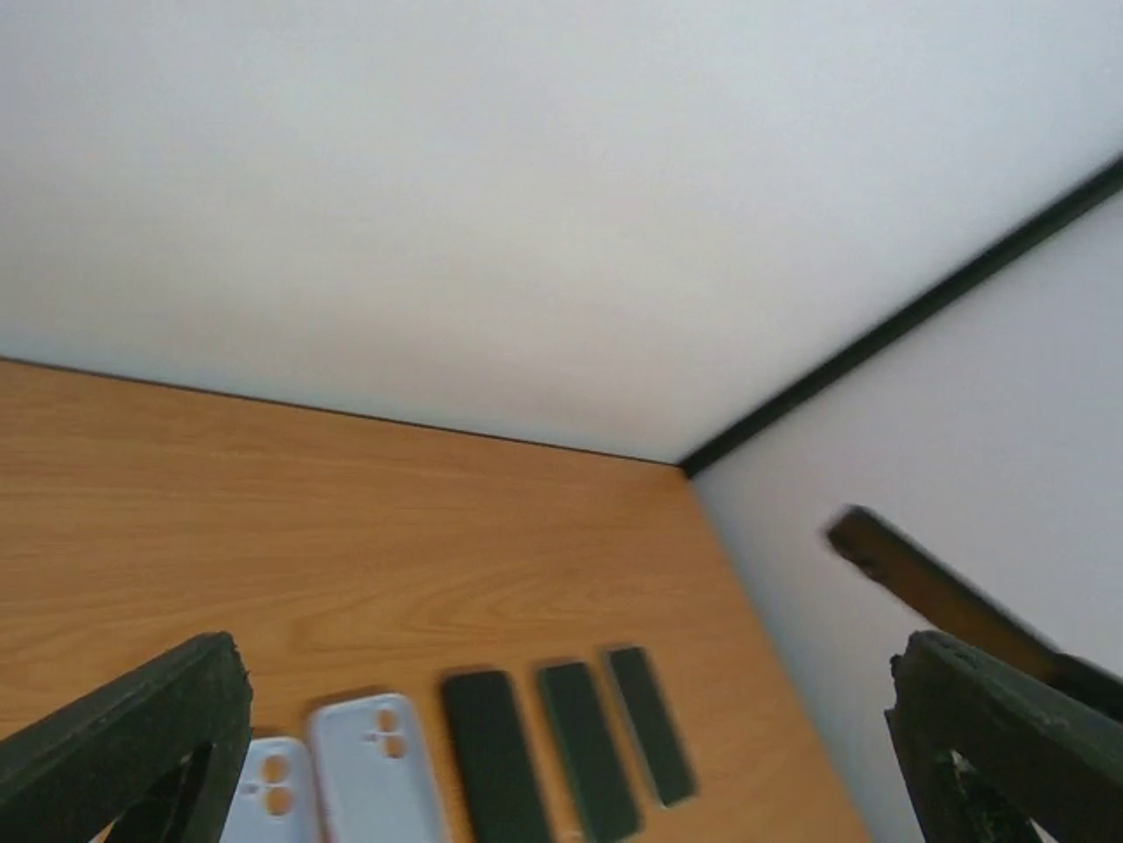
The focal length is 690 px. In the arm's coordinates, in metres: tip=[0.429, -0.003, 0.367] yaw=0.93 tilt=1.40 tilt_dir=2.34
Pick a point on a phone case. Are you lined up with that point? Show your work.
Phone case: at (369, 742)
Spot straight below the gripper: below the image
Offset right in the image ≈ 0.145 m
Offset up in the image ≈ 0.170 m
Image right, in the arm's axes = (cos(yaw), sin(yaw)) = (cos(0.93), sin(0.93)) = (0.598, 0.802)
Image up, in the arm's axes = (-sin(yaw), cos(yaw)) = (-0.802, 0.598)
Move = offset right × image right + offset up × image up = 0.145 × (0.598, 0.802) + 0.170 × (-0.802, 0.598) = (-0.050, 0.218) m
New position = tip + move = (0.429, -0.003) + (-0.050, 0.218) = (0.379, 0.215) m
Length of the move = √((-0.050)² + 0.218²) = 0.224 m
Lined up (within 0.02 m)? 0.224 ≥ 0.02, so no
